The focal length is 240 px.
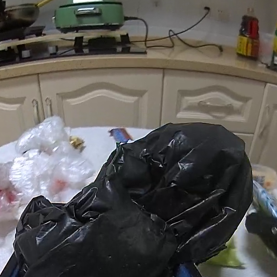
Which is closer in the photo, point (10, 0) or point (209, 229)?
point (209, 229)

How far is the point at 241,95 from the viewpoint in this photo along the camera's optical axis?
785 millimetres

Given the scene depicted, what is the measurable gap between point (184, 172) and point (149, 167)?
18 mm

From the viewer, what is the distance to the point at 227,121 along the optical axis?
2.712 feet

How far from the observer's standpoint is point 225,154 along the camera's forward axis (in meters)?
0.126

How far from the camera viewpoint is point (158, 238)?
9.9 cm

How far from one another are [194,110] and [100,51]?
36.7 centimetres

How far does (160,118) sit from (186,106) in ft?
0.307

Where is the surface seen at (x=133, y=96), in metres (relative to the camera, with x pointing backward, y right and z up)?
(-0.749, -0.014, 0.129)

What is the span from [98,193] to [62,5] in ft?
2.497

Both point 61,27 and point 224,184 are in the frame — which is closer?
point 224,184

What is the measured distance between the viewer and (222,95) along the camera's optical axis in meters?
0.779

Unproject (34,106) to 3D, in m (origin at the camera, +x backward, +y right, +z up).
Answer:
(-0.716, -0.317, 0.110)

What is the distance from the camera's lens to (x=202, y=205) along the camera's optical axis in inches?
4.64

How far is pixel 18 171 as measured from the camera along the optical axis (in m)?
0.245

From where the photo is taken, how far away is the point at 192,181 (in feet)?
0.393
